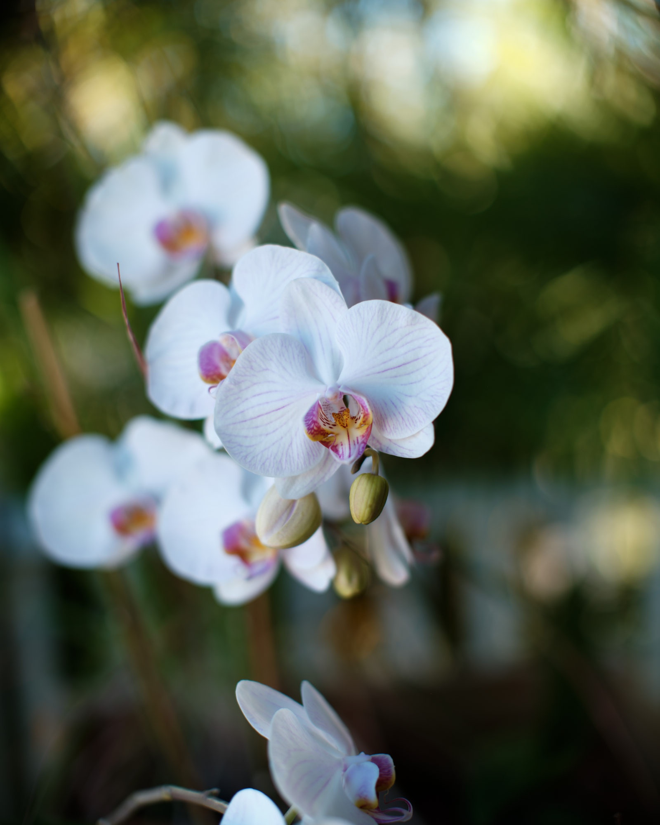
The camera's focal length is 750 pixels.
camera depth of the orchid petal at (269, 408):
27 cm
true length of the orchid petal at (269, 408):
5 cm
